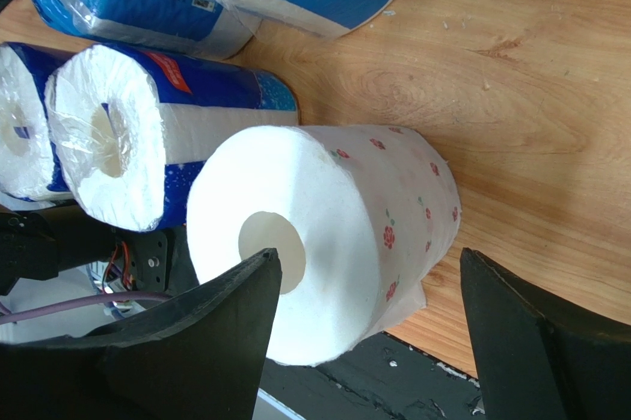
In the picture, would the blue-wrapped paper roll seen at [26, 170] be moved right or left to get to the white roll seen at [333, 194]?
right
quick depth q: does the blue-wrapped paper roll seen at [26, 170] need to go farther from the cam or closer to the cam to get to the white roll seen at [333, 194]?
closer
